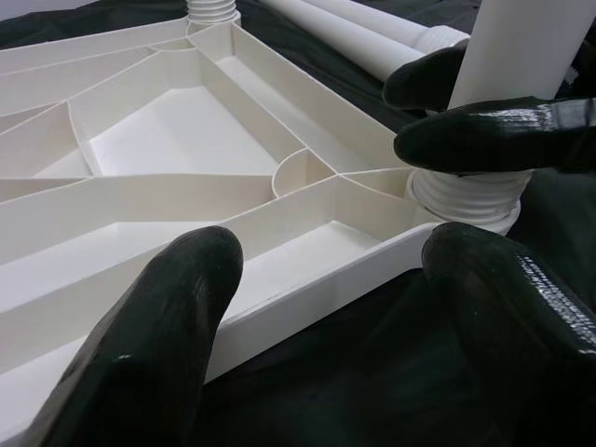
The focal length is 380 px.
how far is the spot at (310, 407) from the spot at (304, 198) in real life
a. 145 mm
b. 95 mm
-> b.
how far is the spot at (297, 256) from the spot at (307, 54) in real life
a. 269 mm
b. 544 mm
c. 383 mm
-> a.
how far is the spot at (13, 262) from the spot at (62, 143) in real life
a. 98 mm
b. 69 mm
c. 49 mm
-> a.
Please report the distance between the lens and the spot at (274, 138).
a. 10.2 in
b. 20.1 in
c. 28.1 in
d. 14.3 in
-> a.
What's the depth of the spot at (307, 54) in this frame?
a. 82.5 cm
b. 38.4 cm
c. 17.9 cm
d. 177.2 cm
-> b.
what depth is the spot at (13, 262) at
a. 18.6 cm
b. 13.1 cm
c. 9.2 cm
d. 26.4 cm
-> a.
